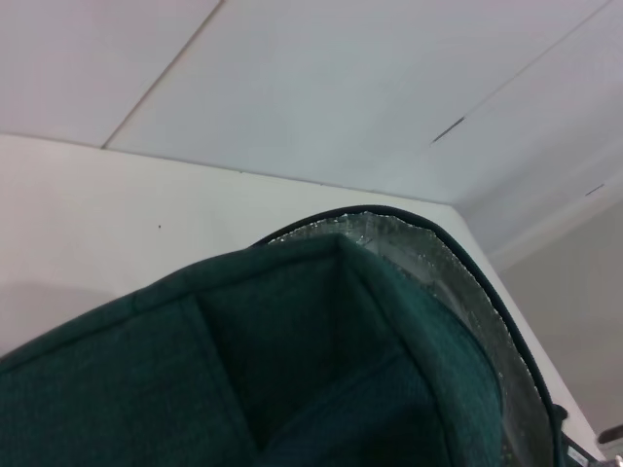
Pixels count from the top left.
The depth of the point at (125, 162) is 42.6 cm.
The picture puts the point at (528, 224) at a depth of 116.5 cm.
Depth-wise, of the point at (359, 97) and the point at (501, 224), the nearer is the point at (359, 97).
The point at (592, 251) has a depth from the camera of 133.8 cm.
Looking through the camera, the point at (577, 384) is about 133.5 cm away.
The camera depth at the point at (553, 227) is 126.9 cm.
